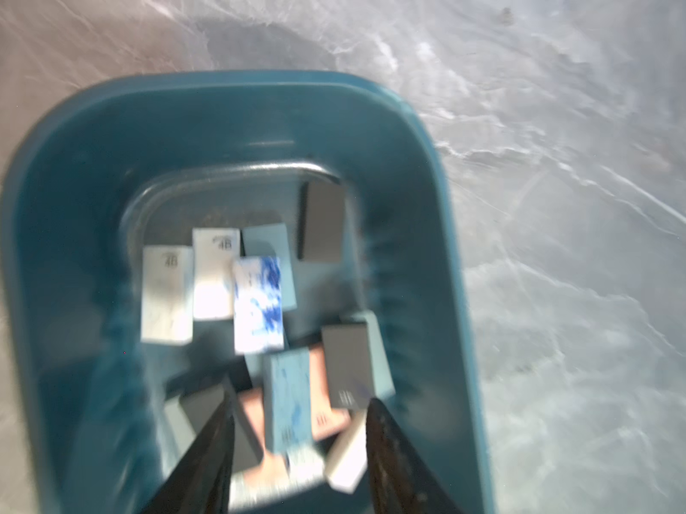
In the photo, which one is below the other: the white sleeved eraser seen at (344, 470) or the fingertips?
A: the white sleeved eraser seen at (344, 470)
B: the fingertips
A
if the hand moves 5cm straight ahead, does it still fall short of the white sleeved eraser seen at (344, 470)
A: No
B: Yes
A
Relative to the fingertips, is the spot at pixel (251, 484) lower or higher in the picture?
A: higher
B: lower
B
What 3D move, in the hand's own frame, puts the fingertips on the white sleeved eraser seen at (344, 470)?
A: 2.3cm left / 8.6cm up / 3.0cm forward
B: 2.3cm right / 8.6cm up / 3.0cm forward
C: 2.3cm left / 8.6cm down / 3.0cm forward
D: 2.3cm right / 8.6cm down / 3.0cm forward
D
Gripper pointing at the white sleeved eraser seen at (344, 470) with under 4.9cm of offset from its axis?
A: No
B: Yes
A
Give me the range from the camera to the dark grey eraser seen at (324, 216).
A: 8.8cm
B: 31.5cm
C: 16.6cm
C
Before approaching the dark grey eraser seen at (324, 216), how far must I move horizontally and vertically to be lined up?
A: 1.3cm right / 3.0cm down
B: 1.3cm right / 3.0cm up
B
